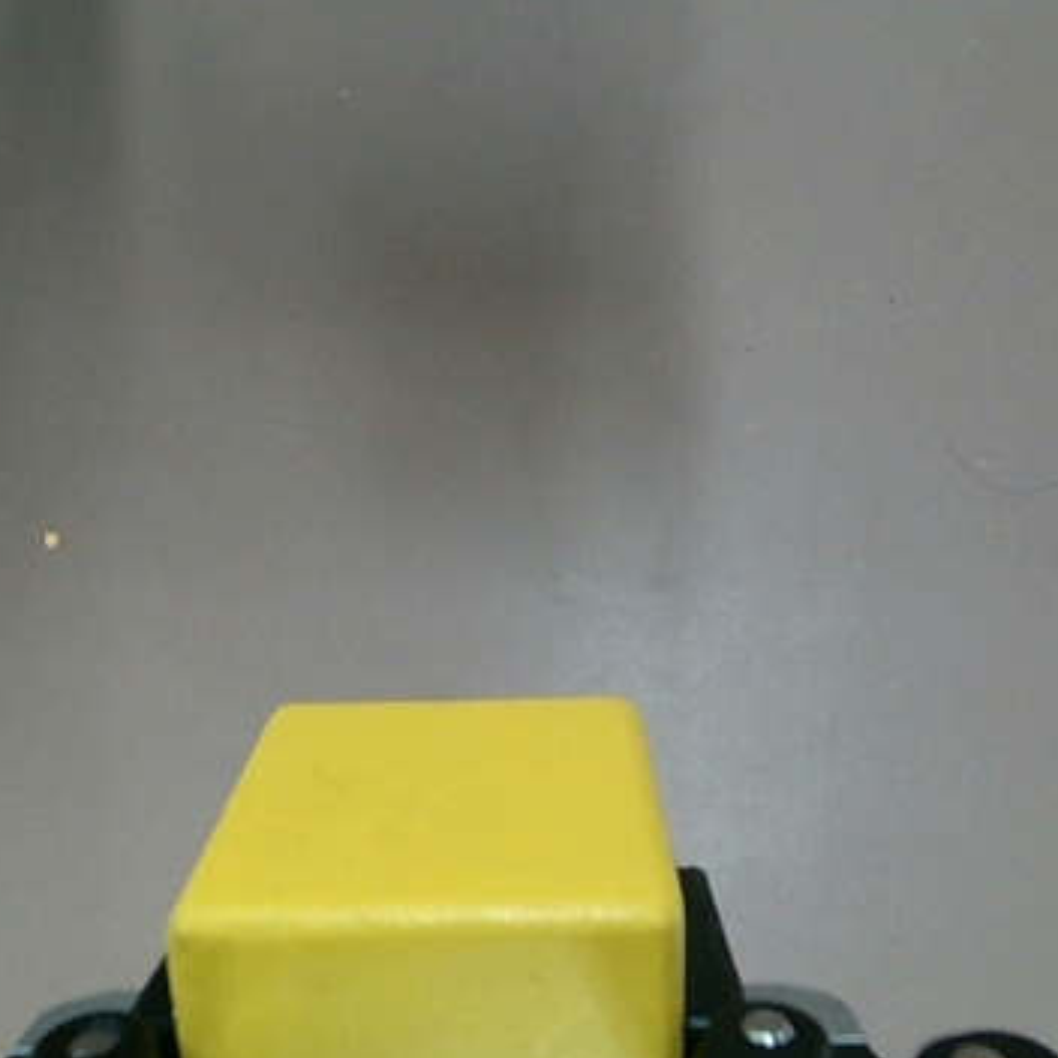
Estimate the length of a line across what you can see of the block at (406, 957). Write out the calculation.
Actual size ≈ 4.8 cm
Edge pixels: (169, 957), (680, 957)
Size in pixels = 680 - 169 = 511 px
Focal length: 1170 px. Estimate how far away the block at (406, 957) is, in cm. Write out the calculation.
Depth = focal length × actual size / size in pixels = 1170 × 4.8 / 511 = 11.0 cm
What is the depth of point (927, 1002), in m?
0.375
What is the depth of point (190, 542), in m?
0.373
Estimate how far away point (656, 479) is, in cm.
36.4
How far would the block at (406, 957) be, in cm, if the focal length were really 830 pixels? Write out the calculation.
Depth = focal length × actual size / size in pixels = 830 × 4.8 / 511 = 7.8 cm
